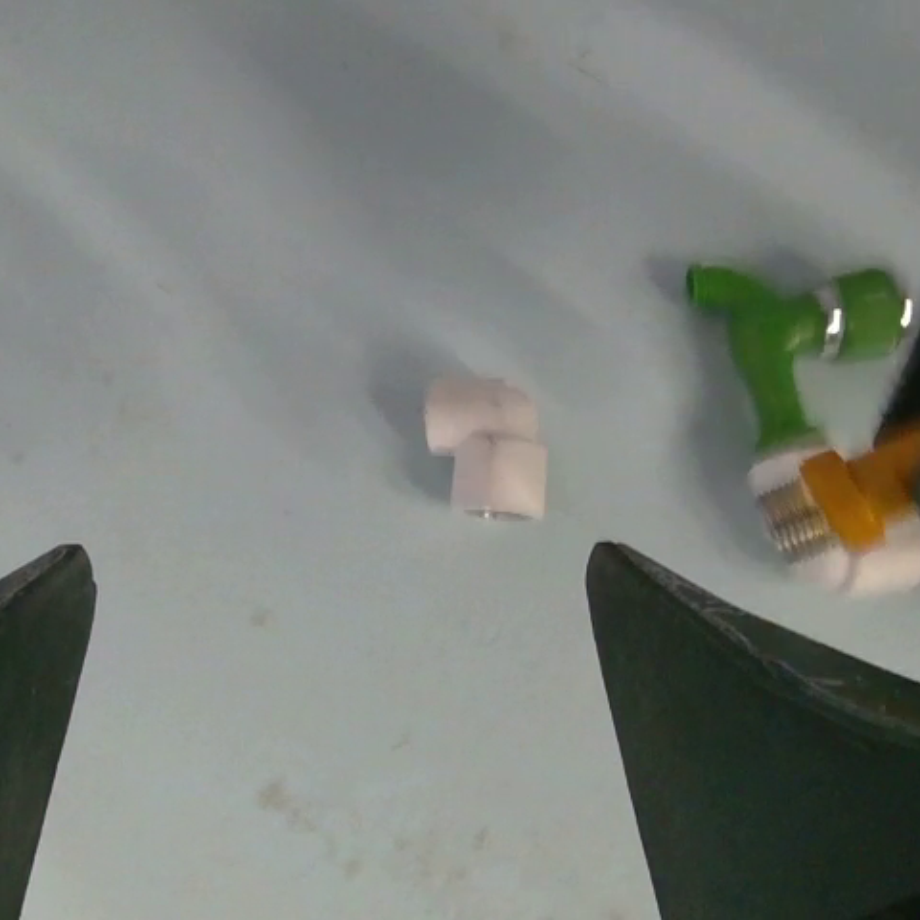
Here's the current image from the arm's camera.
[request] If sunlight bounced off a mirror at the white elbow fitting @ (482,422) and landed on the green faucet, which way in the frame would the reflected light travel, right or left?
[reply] Right.
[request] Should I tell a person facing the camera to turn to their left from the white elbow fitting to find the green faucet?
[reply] Yes.
